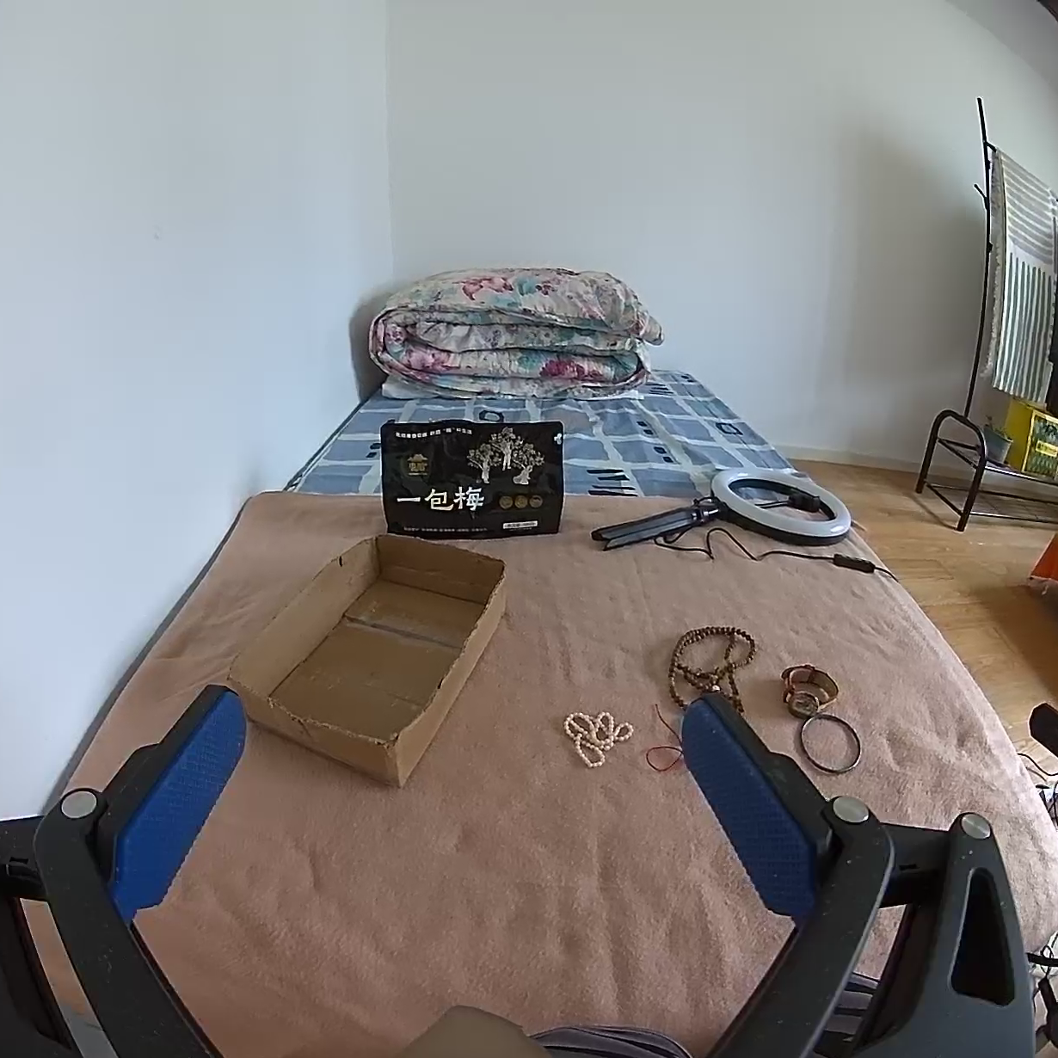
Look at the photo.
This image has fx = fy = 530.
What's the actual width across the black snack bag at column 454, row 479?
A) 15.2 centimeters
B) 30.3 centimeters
A
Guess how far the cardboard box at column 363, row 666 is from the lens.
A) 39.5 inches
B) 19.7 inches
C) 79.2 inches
B
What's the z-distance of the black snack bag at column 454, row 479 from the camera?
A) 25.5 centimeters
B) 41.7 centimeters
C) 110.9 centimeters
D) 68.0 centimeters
D
